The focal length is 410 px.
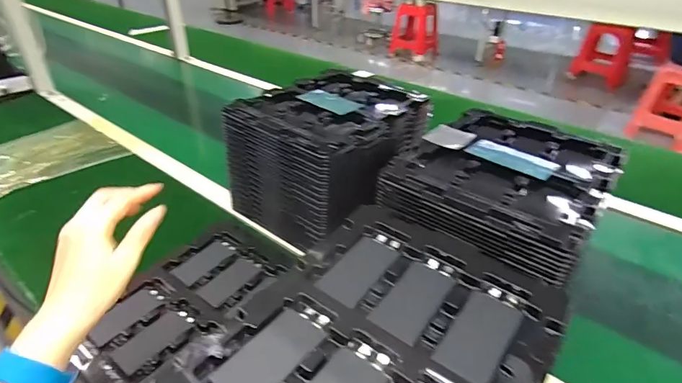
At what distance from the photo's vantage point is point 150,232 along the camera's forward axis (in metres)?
0.37

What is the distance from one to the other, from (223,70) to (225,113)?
947mm

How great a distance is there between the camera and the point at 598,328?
583mm

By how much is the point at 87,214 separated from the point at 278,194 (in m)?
0.28

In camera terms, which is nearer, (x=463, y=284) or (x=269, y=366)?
(x=269, y=366)

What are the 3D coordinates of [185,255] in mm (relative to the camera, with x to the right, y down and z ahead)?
(-226, 94, 596)

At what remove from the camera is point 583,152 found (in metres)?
0.53

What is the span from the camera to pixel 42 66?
3.565ft

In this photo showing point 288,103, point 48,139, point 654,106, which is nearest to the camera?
point 288,103

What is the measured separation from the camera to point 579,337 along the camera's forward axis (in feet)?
1.92

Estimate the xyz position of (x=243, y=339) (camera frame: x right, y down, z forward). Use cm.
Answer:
(-7.6, 11.6, 32.3)

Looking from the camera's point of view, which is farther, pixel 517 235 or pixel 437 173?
pixel 437 173

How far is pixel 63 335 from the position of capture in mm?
310

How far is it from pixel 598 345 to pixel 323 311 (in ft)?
1.40

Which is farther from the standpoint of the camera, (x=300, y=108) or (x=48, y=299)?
(x=300, y=108)

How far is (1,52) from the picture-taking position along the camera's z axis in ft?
3.39

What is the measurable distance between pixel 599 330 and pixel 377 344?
420 millimetres

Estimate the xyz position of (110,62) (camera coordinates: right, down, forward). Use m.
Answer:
(-0.785, -0.441, 1.379)

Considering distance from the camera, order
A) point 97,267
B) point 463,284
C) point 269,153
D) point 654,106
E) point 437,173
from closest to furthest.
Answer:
point 97,267, point 463,284, point 437,173, point 269,153, point 654,106

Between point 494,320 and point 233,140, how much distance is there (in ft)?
1.46

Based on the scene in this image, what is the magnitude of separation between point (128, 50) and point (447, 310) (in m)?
1.42

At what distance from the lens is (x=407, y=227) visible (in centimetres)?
42.5

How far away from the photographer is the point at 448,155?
529 mm
